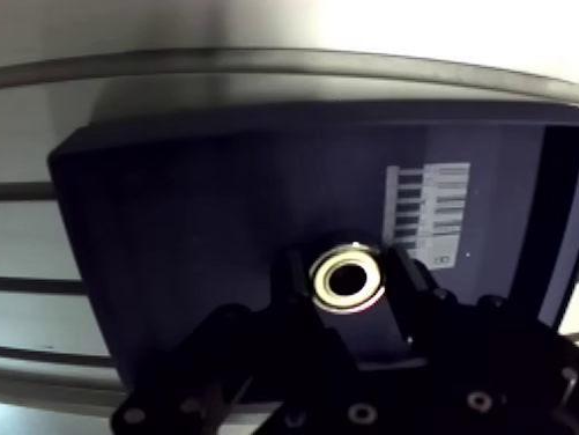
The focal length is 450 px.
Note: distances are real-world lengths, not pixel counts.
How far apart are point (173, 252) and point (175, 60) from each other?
2.98 inches

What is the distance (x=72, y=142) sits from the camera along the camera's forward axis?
0.438ft

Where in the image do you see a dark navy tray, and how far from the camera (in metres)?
(187, 208), 0.167 metres

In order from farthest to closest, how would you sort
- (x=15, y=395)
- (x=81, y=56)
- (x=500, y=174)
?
(x=15, y=395)
(x=500, y=174)
(x=81, y=56)

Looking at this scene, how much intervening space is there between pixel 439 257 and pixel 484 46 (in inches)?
3.59

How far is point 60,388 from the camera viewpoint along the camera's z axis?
220mm

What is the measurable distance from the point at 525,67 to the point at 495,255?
0.085 m

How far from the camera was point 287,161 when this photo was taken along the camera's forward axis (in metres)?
0.162

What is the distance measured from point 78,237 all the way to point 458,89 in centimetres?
15.2

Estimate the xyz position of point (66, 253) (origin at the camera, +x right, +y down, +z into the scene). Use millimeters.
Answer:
(-99, 16, 179)

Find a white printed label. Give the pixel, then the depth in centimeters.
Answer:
[442,213], 17.7 centimeters

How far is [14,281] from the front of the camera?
0.188 meters

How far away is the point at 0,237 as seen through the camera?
0.566 ft

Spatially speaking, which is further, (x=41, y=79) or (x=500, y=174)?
(x=500, y=174)

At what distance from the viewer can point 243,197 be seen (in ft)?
0.548

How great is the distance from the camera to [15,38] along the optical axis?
0.134 meters

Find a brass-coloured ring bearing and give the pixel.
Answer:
[321,279]

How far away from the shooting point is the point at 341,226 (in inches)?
6.93

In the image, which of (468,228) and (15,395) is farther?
(15,395)

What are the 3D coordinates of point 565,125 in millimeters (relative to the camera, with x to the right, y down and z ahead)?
(101, -33, 137)
